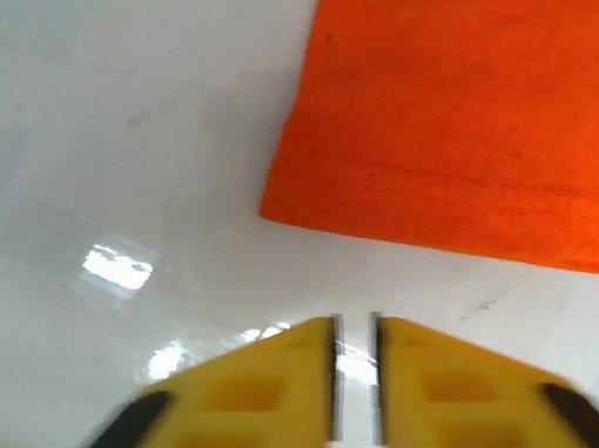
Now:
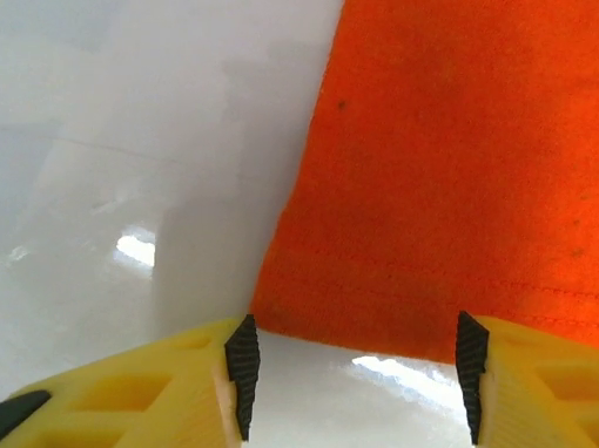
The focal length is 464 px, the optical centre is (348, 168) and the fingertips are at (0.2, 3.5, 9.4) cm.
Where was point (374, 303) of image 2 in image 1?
[361, 196]
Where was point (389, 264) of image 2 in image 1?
[371, 164]
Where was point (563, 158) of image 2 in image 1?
[501, 78]
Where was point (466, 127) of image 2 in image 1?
[426, 54]
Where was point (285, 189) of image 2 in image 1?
[286, 104]
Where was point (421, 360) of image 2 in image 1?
[399, 243]
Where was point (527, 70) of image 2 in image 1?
[470, 9]
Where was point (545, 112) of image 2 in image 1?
[485, 41]
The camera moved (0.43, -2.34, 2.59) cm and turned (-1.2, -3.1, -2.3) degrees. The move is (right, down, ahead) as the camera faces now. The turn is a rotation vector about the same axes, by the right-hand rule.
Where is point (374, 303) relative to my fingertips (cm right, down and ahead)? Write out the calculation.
In image 1: (361, 196)
Lens distortion: small
Corrected for the turn = (361, 196) rotated by (1.2, 3.1, 2.3) degrees = (385, 187)
Disparity in y = 187 - 303 = -116 px
Pixels from centre = 187 - 168 = 19 px
Depth = (focal length * move down - pixels from centre * move ahead) / disparity = (464 * (-2.34) - 19 * 2.59) / (-116) = (-1085.76 - 49.21) / (-116) = -1134.97 / (-116) = 9.8 cm
Right of the camera = (x - centre x) * depth / focal length = (374 - 348) * 9.8 / 464 = 0.5 cm
Down from the camera = (y - centre y) * depth / focal length = (303 - 168) * 9.8 / 464 = 2.9 cm
Offset = (right, down, depth) - fingertips = (0.5, 2.9, 9.8) - (0.2, 3.5, 9.4) = (0.3, -0.6, 0.4) cm
If I closed now, would that point be between the fingertips? maybe
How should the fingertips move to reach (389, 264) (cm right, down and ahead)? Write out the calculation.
In image 1: (371, 164)
Lens distortion: small
Corrected for the turn = (371, 164) rotated by (1.2, 3.1, 2.3) degrees = (397, 156)
Disparity in y = 156 - 264 = -108 px
Pixels from centre = 156 - 168 = -12 px
Depth = (focal length * move down - pixels from centre * move ahead) / disparity = (464 * (-2.34) - (-12) * 2.59) / (-108) = (-1085.76 - (-31.08)) / (-108) = -1054.68 / (-108) = 9.8 cm
Right of the camera = (x - centre x) * depth / focal length = (389 - 348) * 9.8 / 464 = 0.9 cm
Down from the camera = (y - centre y) * depth / focal length = (264 - 168) * 9.8 / 464 = 2.0 cm
Offset = (right, down, depth) - fingertips = (0.9, 2.0, 9.8) - (0.2, 3.5, 9.4) = (0.7, -1.5, 0.4) cm
If I closed now, would that point be between the fingertips? maybe
